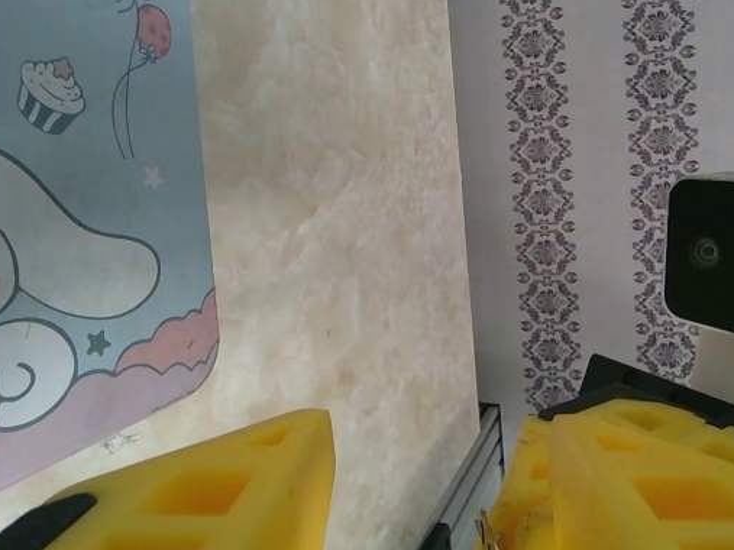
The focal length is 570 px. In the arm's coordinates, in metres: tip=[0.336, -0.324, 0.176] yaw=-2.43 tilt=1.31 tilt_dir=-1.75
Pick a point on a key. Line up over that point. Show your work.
Key: at (487, 543)
Where the gripper would land: (72, 414)
Offset right in the picture ≈ 0.009 m
Offset up in the picture ≈ -0.018 m
Picture right, in the arm's axes = (cos(yaw), sin(yaw)) = (cos(-2.43), sin(-2.43)) = (-0.757, -0.653)
Picture up, in the arm's axes = (-sin(yaw), cos(yaw)) = (0.653, -0.757)
Move = offset right × picture right + offset up × picture up = 0.009 × (-0.757, -0.653) + (-0.018) × (0.653, -0.757) = (-0.019, 0.008) m
Goal = tip + move = (0.336, -0.324) + (-0.019, 0.008) = (0.317, -0.316) m
Distance to move = √((-0.019)² + 0.008²) = 0.021 m
Already lined up (within 0.02 m)? 0.021 ≥ 0.02, so no
